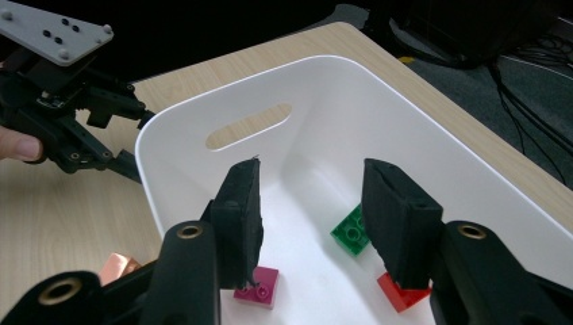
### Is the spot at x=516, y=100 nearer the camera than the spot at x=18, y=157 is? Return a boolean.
false

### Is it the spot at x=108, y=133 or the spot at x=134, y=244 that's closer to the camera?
spot at x=134, y=244

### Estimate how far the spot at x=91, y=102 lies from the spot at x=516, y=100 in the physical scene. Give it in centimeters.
167.8

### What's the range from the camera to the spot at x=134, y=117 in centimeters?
29.3

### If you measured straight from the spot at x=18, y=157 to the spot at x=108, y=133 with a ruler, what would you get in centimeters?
16.5

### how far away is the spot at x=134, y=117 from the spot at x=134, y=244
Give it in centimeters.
12.8

